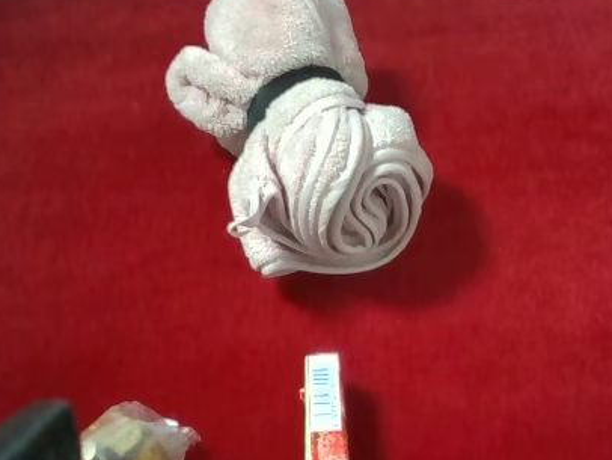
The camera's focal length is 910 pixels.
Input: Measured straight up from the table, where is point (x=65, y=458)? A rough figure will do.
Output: 28 cm
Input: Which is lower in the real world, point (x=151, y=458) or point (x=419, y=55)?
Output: Point (x=419, y=55)
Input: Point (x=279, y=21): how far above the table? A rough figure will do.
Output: 9 cm
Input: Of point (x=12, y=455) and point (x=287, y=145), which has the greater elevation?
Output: Point (x=12, y=455)
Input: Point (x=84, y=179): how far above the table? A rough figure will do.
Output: 0 cm
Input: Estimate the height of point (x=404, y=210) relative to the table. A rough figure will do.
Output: 5 cm
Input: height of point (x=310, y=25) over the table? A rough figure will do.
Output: 9 cm
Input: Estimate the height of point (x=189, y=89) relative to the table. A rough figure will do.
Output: 5 cm
